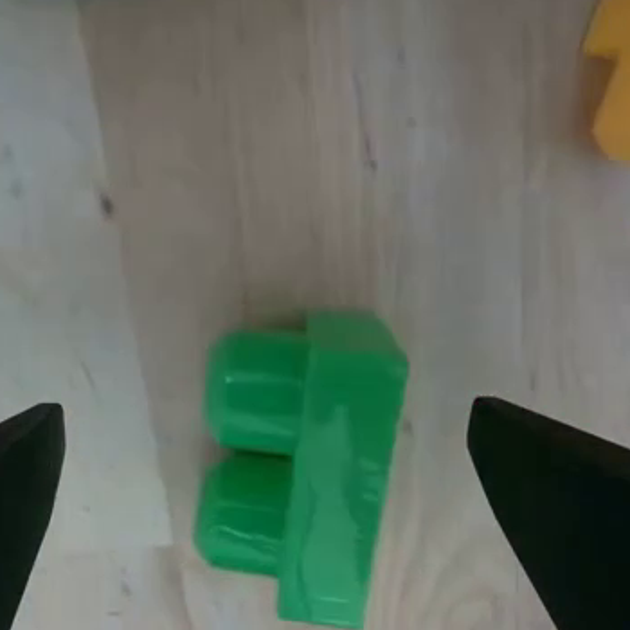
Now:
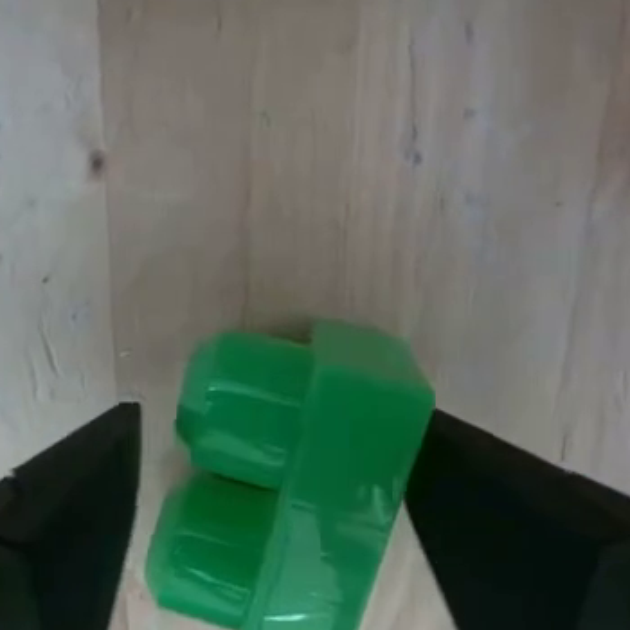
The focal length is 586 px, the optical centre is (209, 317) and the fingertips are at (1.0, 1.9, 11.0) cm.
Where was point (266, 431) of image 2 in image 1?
[277, 408]
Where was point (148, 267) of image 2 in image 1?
[160, 285]
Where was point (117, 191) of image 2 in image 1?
[127, 227]
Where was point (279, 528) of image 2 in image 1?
[297, 487]
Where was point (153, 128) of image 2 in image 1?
[150, 172]
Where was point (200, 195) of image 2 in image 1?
[197, 220]
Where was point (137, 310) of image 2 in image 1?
[155, 322]
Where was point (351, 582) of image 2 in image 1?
[364, 520]
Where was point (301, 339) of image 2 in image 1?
[297, 327]
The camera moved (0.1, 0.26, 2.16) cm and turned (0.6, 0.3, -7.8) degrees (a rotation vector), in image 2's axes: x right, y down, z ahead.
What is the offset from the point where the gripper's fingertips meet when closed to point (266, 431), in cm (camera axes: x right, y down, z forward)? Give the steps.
Match in image 1: (277, 408)
Lens distortion: small
With the camera's turn undone = (277, 408) rotated by (-0.6, -0.3, 7.8) degrees = (261, 422)
Parallax in y = 422 - 431 = -9 px, too small to triangulate
Depth by eye ≈ 9.2 cm
Right of the camera = (x - centre x) · depth / focal length = (266 - 209) · 9.2 / 586 = 0.9 cm
Down from the camera = (y - centre y) · depth / focal length = (431 - 317) · 9.2 / 586 = 1.8 cm
From the fingertips = (right, down, depth) - fingertips = (0.9, 1.8, 9.2) - (1.0, 1.9, 11.0) = (-0.1, -0.1, -1.8) cm
Between the fingers? yes
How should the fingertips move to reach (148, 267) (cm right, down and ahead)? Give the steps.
Match in image 1: (160, 285)
Lens distortion: small
With the camera's turn undone = (160, 285) rotated by (-0.6, -0.3, 7.8) degrees = (161, 285)
Parallax in y = 285 - 267 = 18 px
Pixels from centre = 285 - 317 = -32 px
Depth = (focal length · move down - pixels from centre · move ahead) / parallax = (586 · 0.26 - (-32) · 2.16) / 18 = (152.36 - (-69.12)) / 18 = 221.48 / 18 = 12.3 cm
Right of the camera = (x - centre x) · depth / focal length = (148 - 209) · 12.3 / 586 = -1.3 cm
Down from the camera = (y - centre y) · depth / focal length = (267 - 317) · 12.3 / 586 = -1.0 cm
From the fingertips = (right, down, depth) - fingertips = (-1.3, -1.0, 12.3) - (1.0, 1.9, 11.0) = (-2.3, -2.9, 1.3) cm
Between the fingers? no
